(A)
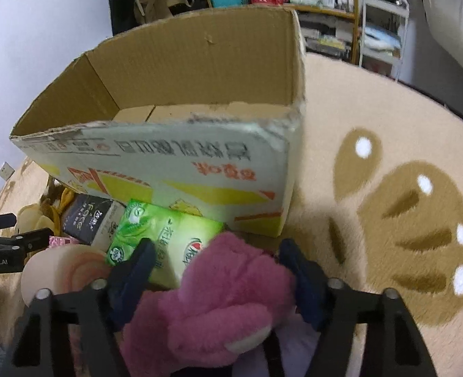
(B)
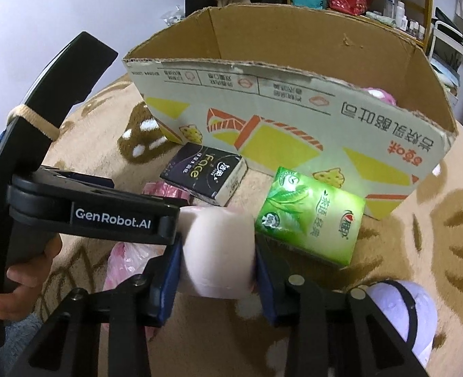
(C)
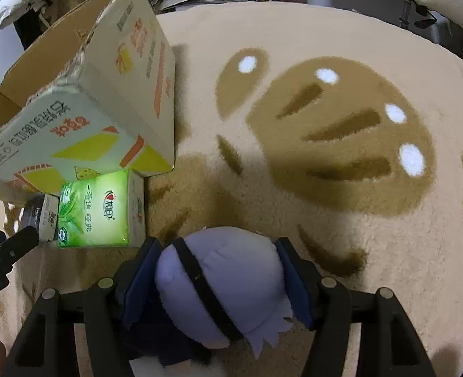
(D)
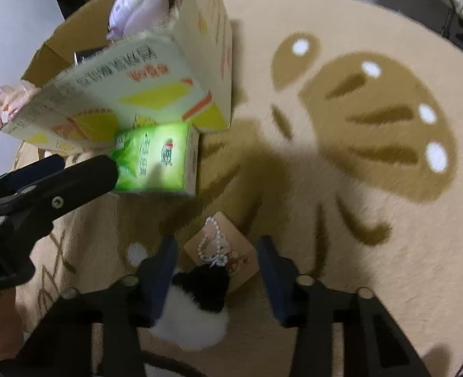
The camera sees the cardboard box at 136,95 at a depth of 11.6 cm.
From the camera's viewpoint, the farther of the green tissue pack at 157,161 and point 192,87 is the green tissue pack at 157,161.
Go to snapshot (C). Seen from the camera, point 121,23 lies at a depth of 8.6 cm.
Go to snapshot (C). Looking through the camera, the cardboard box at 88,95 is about 6.9 cm away.
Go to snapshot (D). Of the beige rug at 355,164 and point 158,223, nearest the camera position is the beige rug at 355,164.
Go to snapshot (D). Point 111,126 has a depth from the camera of 15.1 cm.
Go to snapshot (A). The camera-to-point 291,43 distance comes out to 14.2 cm.
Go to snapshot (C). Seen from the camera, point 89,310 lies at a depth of 5.0 cm.
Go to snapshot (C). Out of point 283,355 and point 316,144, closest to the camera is point 283,355.
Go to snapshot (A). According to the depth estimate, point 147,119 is 23.6 cm from the camera.
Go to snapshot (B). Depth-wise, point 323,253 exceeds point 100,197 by 4.8 cm.
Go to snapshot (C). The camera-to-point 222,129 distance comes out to 15.8 cm.
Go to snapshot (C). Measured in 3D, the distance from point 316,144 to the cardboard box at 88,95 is 14.1 cm.
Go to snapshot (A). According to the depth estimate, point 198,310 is 7.4 cm from the camera.
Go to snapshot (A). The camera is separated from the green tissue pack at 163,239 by 12.7 cm.
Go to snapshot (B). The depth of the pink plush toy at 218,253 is 9.6 cm.
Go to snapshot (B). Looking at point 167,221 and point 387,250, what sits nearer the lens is point 167,221.
